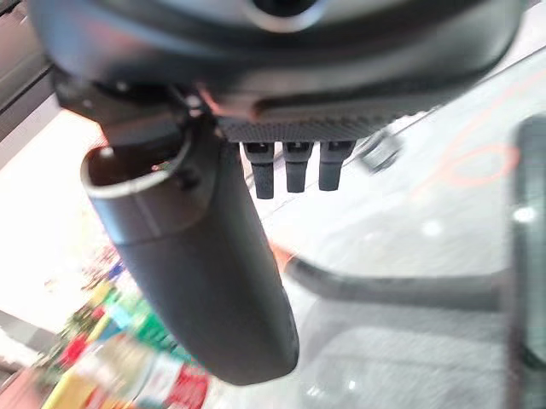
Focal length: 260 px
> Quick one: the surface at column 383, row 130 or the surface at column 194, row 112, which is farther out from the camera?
the surface at column 383, row 130
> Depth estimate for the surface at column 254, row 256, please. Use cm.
6.6cm
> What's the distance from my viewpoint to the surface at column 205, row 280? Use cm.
6.1cm
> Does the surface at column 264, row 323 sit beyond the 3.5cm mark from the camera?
yes
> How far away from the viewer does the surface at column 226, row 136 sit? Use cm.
6.1cm
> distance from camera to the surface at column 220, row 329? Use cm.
7.0cm
